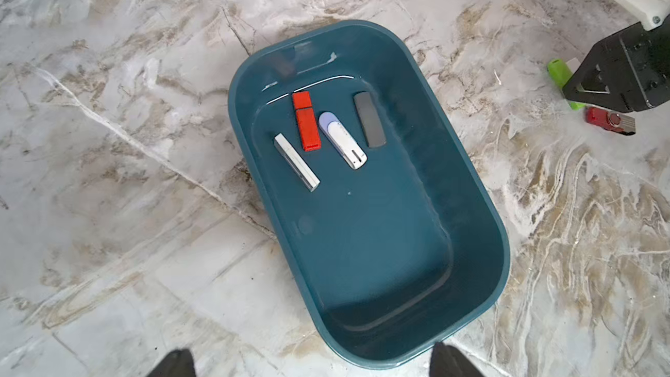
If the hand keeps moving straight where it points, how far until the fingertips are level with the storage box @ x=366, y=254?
179mm

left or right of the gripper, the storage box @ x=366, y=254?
Right

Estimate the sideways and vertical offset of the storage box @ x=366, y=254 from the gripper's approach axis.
46mm right, 118mm down

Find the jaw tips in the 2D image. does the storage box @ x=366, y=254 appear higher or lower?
Higher

